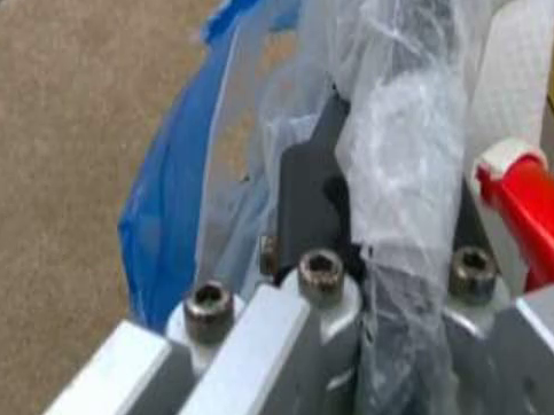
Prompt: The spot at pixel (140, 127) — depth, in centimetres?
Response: About 49.8 centimetres.

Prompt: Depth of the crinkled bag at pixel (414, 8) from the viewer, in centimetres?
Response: About 10.5 centimetres.

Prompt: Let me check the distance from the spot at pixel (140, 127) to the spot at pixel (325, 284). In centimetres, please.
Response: About 42.5 centimetres.

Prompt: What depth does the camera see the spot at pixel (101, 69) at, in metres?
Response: About 0.510 metres.

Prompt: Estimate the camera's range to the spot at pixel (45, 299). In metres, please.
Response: About 0.422 metres.

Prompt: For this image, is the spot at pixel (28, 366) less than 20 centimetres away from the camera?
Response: No.

